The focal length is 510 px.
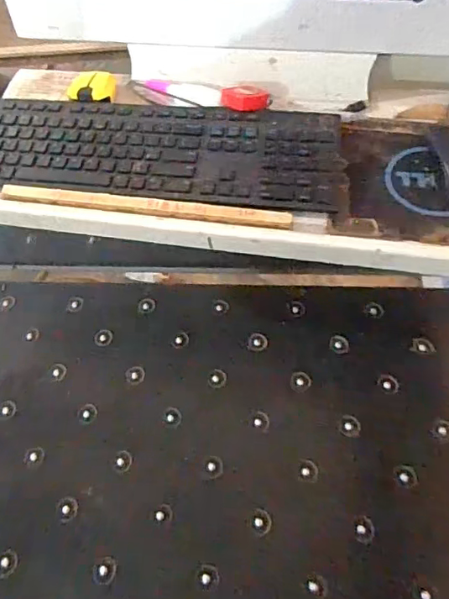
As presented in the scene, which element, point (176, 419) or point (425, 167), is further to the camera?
point (176, 419)

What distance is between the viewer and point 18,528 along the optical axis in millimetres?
555

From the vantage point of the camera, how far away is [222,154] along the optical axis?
1.770 ft

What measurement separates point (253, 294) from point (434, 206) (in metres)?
0.253

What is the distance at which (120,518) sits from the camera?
560 millimetres

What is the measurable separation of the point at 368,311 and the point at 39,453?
0.426 meters

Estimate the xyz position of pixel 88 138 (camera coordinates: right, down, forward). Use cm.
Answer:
(-15.7, -18.6, 55.9)

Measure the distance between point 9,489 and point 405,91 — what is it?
63.5cm

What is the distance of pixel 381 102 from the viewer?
1.929ft

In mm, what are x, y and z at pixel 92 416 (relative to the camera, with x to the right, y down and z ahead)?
(-153, 130, 608)

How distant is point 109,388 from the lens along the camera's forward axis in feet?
2.034

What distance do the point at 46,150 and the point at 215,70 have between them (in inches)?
9.01

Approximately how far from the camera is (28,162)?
0.553 m

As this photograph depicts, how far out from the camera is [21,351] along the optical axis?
0.660 m

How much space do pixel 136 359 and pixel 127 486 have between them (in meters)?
0.143

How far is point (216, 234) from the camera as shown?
0.522m

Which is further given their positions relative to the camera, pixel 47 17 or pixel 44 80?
pixel 44 80

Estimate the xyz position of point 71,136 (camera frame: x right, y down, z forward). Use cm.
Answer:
(-17.7, -18.8, 56.0)

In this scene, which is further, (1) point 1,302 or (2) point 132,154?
(1) point 1,302

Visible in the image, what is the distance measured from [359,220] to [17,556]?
479 millimetres

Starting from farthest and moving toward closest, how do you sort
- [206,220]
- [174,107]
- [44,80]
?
[44,80] > [174,107] > [206,220]

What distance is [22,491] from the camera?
57.4cm

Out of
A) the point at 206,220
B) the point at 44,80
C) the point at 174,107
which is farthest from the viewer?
the point at 44,80
